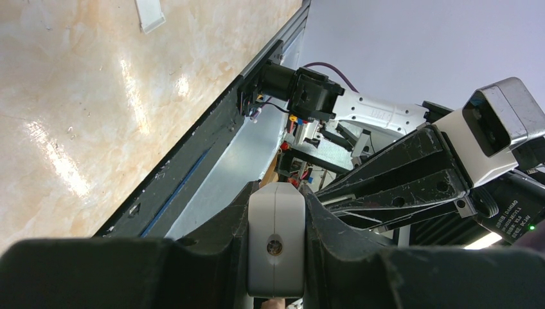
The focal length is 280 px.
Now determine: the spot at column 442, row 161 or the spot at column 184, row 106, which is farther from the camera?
The spot at column 184, row 106.
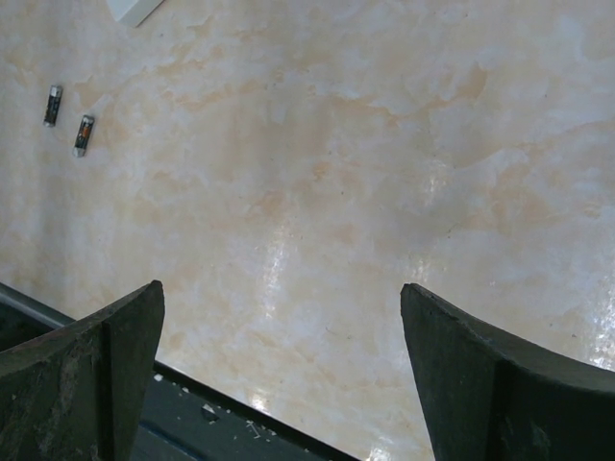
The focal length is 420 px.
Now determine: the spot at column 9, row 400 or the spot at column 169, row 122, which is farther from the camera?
The spot at column 169, row 122.
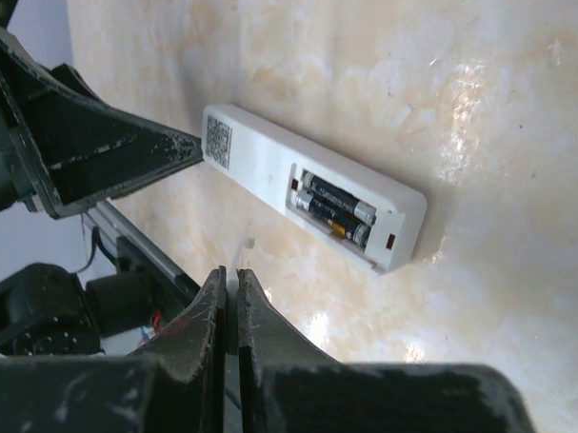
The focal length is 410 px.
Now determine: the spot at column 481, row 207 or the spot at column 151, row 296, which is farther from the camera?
The spot at column 151, row 296.
